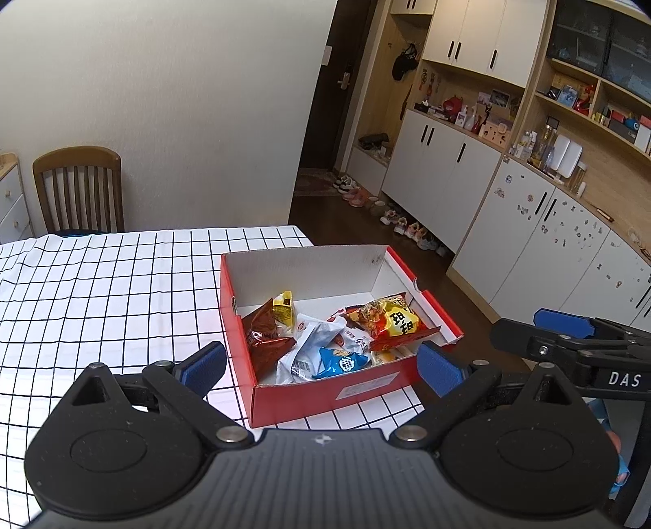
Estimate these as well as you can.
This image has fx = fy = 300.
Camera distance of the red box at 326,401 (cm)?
approximately 32.7 centimeters
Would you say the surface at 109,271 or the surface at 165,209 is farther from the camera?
the surface at 165,209
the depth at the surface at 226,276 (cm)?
approximately 36.3 centimeters
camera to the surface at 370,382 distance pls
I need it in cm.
approximately 33.2 centimeters
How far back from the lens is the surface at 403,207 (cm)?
approximately 242.7 centimeters
